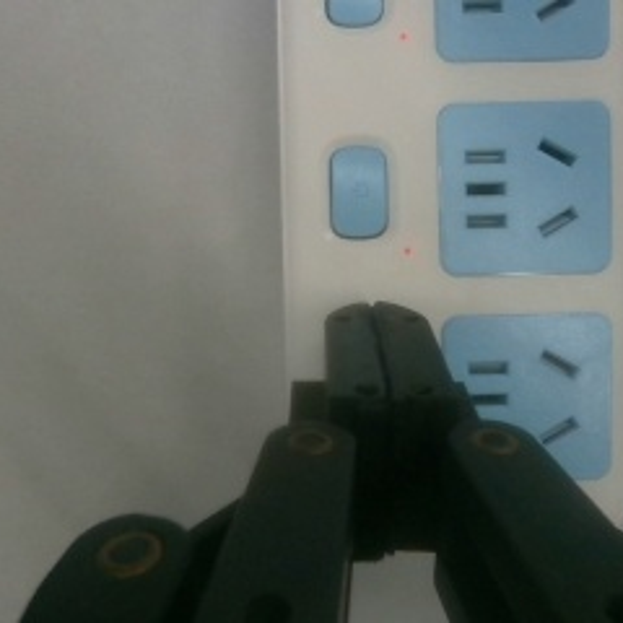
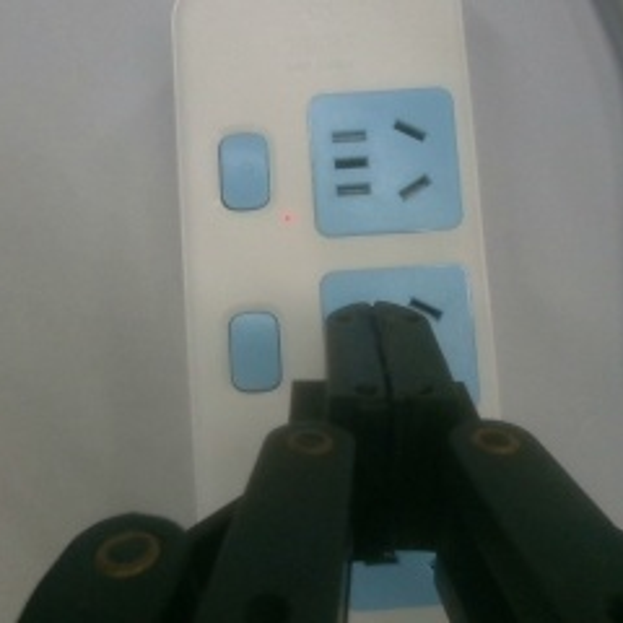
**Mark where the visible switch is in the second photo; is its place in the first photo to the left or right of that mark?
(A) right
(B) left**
A

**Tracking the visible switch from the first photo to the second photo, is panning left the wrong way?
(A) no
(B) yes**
A

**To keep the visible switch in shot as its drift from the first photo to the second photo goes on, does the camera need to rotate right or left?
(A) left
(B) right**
A

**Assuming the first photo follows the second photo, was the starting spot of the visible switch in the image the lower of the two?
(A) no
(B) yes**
B

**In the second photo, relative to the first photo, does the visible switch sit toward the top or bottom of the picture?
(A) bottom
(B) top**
A

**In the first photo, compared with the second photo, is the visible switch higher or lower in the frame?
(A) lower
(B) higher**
B

